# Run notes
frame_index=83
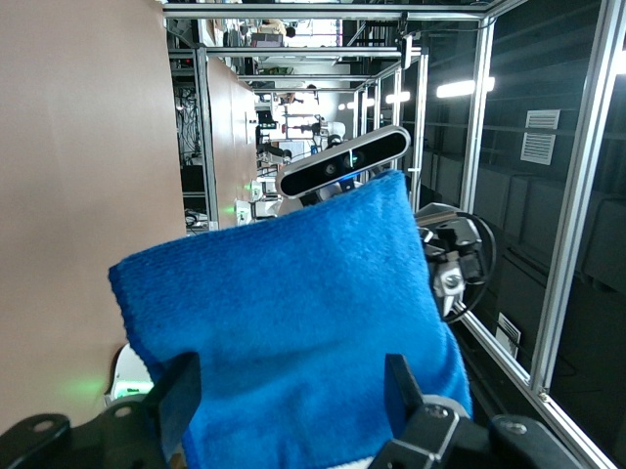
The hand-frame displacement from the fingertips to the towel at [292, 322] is 0 centimeters to the right, 3 centimeters up and 0 centimeters back.
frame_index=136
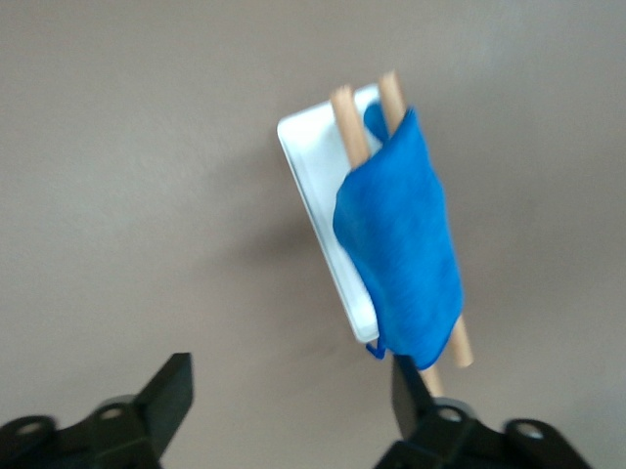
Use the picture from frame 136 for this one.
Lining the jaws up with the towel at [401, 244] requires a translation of 6 centimeters to the right and 5 centimeters up.
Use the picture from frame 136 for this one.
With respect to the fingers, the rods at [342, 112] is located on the right.
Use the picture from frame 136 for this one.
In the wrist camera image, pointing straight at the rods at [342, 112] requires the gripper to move up.
